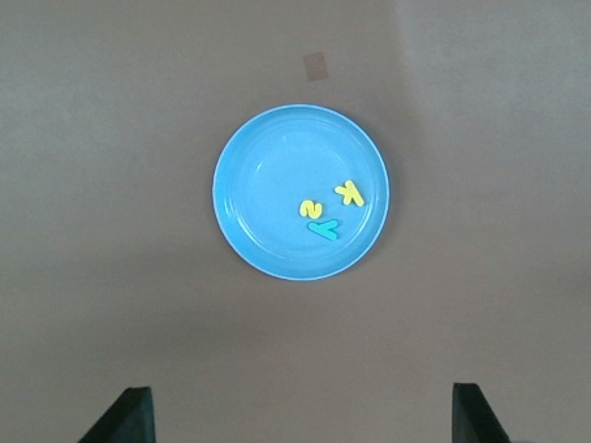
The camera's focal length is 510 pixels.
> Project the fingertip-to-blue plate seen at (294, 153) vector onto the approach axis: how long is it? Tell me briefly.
Something like 420 mm.
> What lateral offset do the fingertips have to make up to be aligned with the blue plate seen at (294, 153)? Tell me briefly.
That's 39 mm to the left.
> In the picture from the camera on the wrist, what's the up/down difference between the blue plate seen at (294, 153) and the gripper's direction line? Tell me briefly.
Move 83 mm up.
